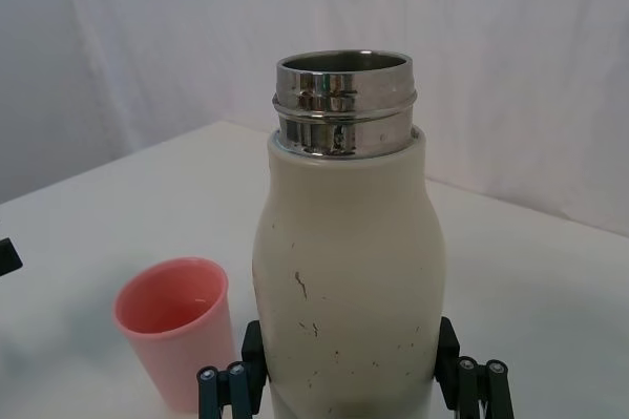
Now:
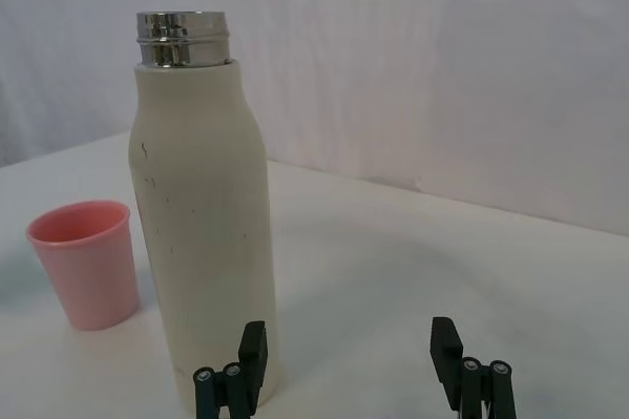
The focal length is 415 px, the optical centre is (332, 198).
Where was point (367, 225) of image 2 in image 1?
[505, 270]
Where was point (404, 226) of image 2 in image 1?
[556, 275]
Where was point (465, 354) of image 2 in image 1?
out of view
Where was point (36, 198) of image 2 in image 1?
[132, 207]
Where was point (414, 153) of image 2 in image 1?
[566, 173]
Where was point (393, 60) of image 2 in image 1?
[552, 54]
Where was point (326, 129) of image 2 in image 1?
[447, 134]
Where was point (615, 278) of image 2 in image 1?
out of view
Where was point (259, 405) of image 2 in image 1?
out of view
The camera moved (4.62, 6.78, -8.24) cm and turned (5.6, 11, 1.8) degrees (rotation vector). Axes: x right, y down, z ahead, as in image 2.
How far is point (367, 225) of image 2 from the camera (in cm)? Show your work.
In image 1: (505, 270)
Lens distortion: small
With the camera's turn undone = (505, 270) rotated by (-5.6, -11, -1.8) degrees = (423, 303)
Disparity in y = 303 - 225 = 78 px
Pixels from centre = 303 - 198 = 105 px
Depth = (focal length · move down - pixels from centre · move ahead) / disparity = (415 · 6.78 - 105 · (-8.24)) / 78 = (2813.7 - (-865.2)) / 78 = 3678.9 / 78 = 47.2 cm
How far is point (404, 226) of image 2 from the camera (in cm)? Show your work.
In image 1: (556, 275)
Lens distortion: small
With the camera's turn undone = (556, 275) rotated by (-5.6, -11, -1.8) degrees = (468, 304)
Disparity in y = 304 - 226 = 78 px
Pixels from centre = 304 - 198 = 106 px
Depth = (focal length · move down - pixels from centre · move ahead) / disparity = (415 · 6.78 - 106 · (-8.24)) / 78 = (2813.7 - (-873.44)) / 78 = 3687.14 / 78 = 47.3 cm
